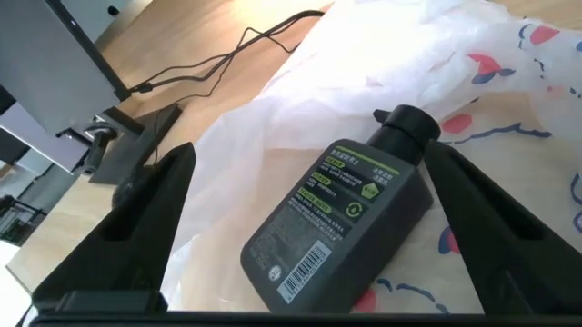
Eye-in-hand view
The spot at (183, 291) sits 10 inches from the camera.
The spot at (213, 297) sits 9 inches from the camera.
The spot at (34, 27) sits 16 inches from the camera.
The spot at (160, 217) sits 4 inches from the camera.
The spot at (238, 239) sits 10 inches from the camera.
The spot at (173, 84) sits 26 inches from the camera.
